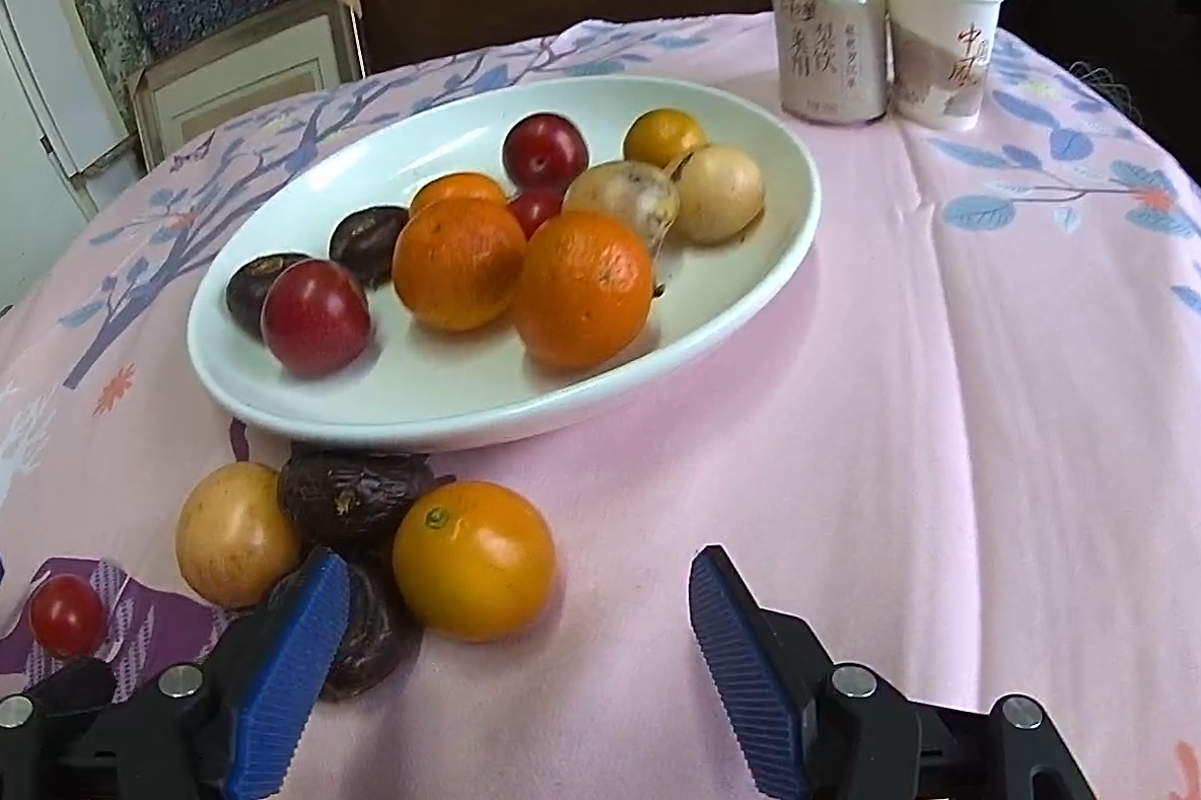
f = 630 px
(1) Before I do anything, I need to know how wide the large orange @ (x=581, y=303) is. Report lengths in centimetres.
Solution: 3.7 centimetres.
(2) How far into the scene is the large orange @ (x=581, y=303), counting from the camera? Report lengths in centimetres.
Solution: 16.9 centimetres.
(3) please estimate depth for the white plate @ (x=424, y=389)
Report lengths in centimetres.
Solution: 20.6 centimetres.
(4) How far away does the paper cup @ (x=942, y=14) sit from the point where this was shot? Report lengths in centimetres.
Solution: 21.5 centimetres.
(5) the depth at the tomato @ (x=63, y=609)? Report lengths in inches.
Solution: 6.2 inches.
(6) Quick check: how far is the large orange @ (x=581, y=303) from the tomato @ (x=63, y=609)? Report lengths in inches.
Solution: 7.6 inches.
